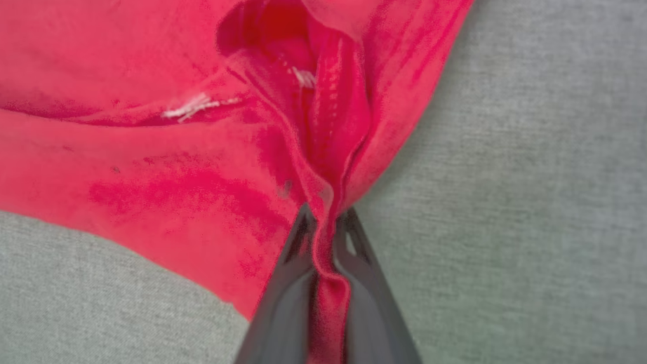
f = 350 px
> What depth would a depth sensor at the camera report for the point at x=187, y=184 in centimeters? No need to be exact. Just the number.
13
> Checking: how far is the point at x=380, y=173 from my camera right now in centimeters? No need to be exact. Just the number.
12
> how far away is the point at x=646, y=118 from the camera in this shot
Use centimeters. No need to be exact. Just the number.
10
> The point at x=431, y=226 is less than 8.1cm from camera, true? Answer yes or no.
no
